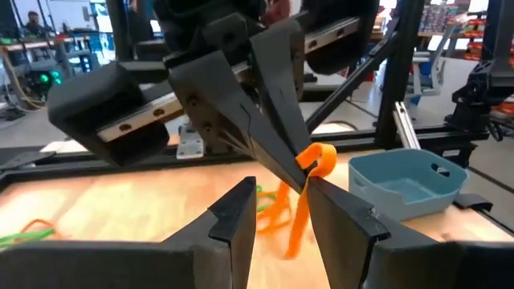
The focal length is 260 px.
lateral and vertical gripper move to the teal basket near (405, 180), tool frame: 24.0 centimeters right / 14.9 centimeters down
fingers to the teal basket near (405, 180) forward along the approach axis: 30.2 centimeters
